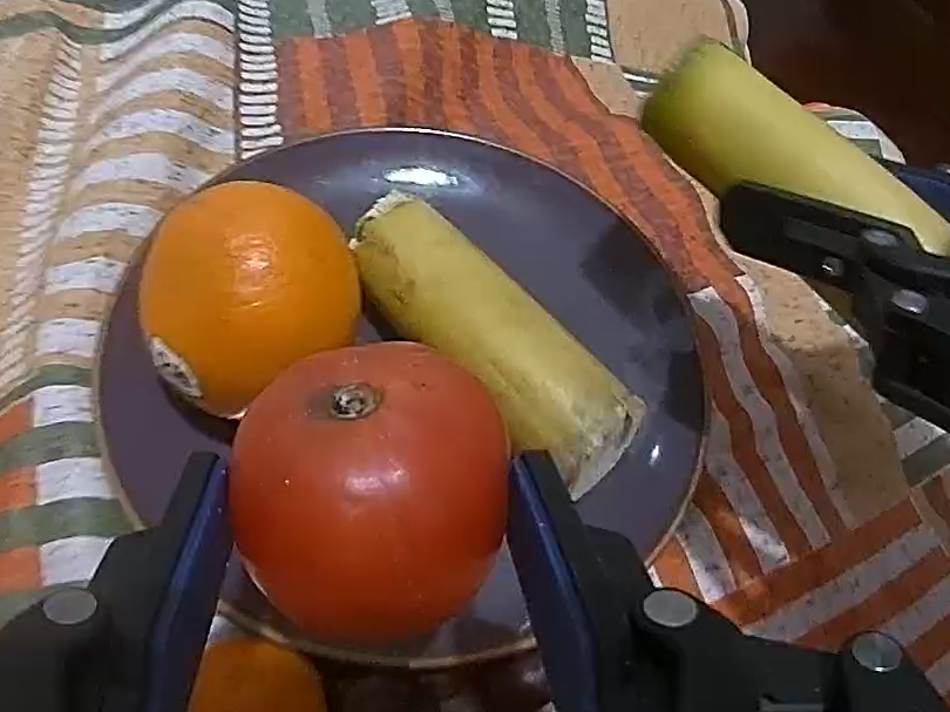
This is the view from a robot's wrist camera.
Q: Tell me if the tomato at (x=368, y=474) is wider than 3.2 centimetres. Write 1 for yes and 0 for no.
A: 1
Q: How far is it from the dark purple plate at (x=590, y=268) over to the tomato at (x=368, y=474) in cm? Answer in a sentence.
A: The dark purple plate at (x=590, y=268) and the tomato at (x=368, y=474) sit about 16.7 centimetres from each other.
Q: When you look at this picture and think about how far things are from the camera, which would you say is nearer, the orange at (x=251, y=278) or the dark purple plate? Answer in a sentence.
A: Between the orange at (x=251, y=278) and the dark purple plate, the one more in the foreground is the orange.
